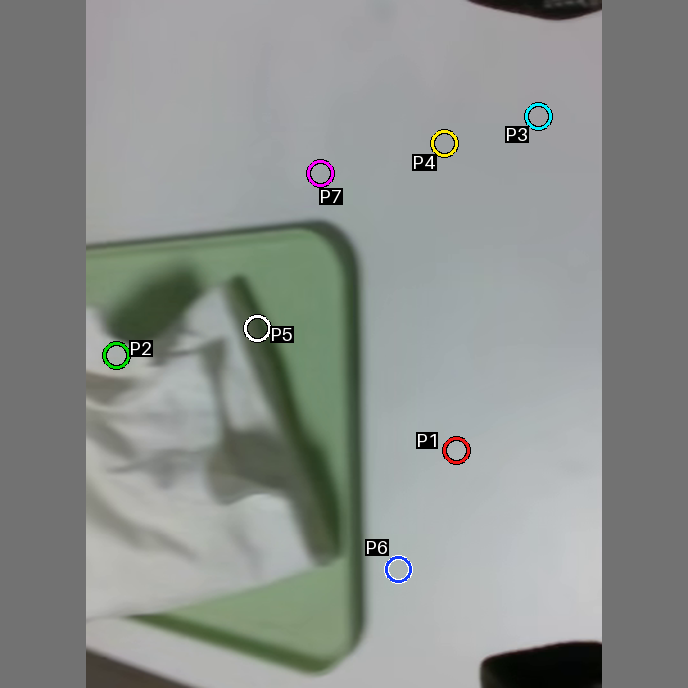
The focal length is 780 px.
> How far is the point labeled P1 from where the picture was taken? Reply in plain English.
35.2 cm from the camera.
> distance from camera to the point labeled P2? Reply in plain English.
I'd say 37.3 cm.
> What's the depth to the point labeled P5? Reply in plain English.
40.1 cm, roughly.
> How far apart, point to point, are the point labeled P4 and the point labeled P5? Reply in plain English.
It comes to 13.1 cm.
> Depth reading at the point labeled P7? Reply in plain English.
38.9 cm.
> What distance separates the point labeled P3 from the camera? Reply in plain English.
Depth: 32.4 cm.
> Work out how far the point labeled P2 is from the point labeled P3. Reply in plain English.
21.8 cm or so.
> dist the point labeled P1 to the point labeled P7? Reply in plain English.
Looks like 15.1 cm.
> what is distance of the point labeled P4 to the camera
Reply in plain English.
34.8 cm.
